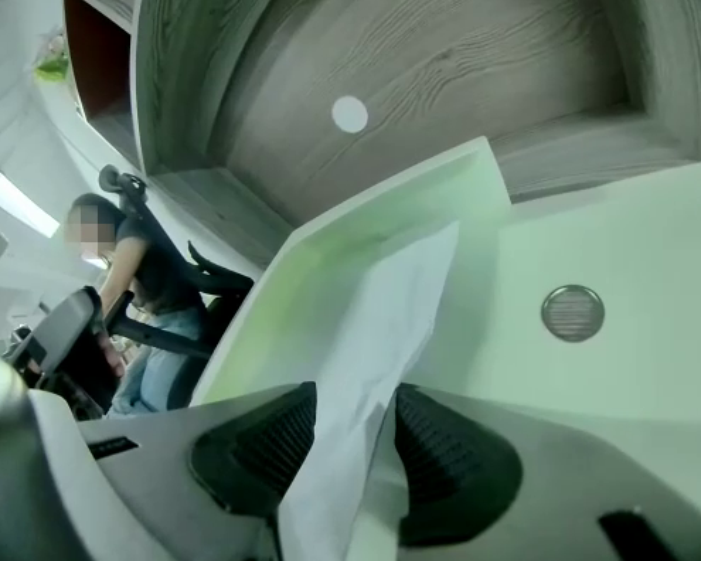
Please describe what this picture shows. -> A gripper with two black ridged fingers holds a thin white piece of material over a pale tray-like container. Behind it are wood-grain panels with a white round spot, and a ridged round disc sits on the pale surface to the right. On the left, a person in jeans sits in a black office chair.
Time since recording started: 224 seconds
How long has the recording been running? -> It has been running for 224 seconds.
If you measured straight from the sheet at pixel <380, 333> to the surface at <475, 329> with a ruler, what would you get? [cm] Leave out the unit. -> 6.2
How far from the camera would you say the surface at <349, 364> is? [cm] Leave out the unit. -> 14.4
please estimate depth for the sheet at pixel <380, 333>
[cm] Leave out the unit. -> 14.2
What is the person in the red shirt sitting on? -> The shirt is dark, not red; they're on a chair.
